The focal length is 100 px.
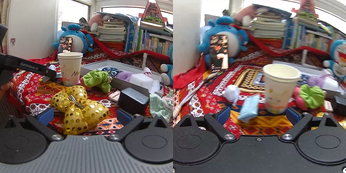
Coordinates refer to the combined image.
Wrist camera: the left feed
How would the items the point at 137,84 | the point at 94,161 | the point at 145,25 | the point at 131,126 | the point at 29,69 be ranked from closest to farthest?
the point at 94,161 → the point at 131,126 → the point at 29,69 → the point at 137,84 → the point at 145,25

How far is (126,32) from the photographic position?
506 millimetres

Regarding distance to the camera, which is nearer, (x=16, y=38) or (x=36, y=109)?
(x=36, y=109)

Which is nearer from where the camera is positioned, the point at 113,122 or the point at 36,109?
the point at 113,122

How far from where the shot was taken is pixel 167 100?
0.490ft

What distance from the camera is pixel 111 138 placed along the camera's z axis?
0.056m

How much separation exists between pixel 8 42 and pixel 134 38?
2.367 ft

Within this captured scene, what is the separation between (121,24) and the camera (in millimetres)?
520

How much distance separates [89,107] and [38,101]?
0.138 meters

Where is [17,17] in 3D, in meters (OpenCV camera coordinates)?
(-0.369, -0.369, 0.336)

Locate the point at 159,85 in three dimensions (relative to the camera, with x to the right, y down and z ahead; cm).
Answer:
(27.6, -0.2, 30.0)

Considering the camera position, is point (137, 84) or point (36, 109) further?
point (137, 84)

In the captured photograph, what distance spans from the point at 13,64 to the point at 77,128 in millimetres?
157

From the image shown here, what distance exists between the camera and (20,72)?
0.368 m

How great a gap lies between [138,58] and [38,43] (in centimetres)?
62.3

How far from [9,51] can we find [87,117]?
527mm

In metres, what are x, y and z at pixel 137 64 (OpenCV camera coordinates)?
(0.297, -0.130, 0.518)

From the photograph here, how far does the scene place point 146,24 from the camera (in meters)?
0.449

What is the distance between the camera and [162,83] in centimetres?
27.2

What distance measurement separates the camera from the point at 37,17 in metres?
0.424

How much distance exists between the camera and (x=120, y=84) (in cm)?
28.0

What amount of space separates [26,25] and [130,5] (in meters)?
0.797

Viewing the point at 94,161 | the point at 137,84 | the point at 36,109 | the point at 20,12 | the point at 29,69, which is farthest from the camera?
the point at 20,12
